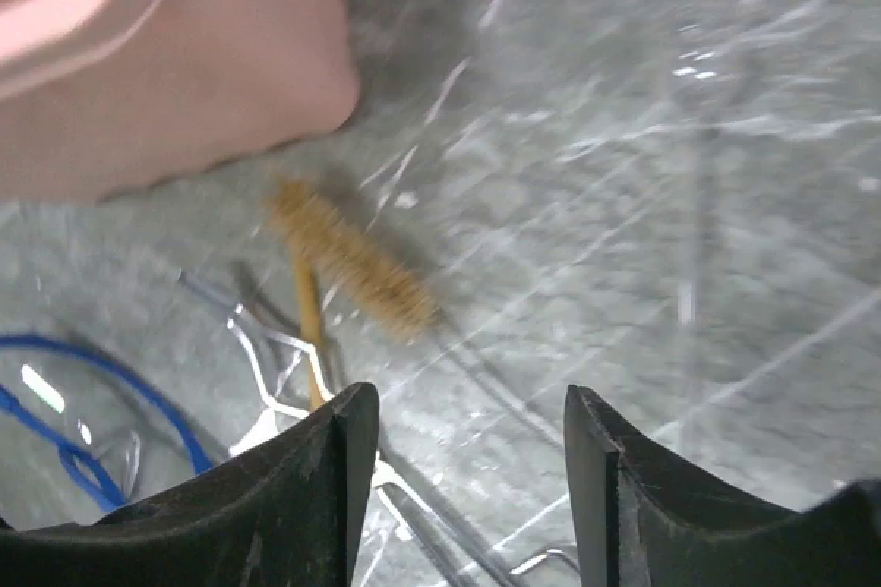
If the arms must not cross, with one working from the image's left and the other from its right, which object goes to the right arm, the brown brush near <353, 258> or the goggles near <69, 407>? the brown brush
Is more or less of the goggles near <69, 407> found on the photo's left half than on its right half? more
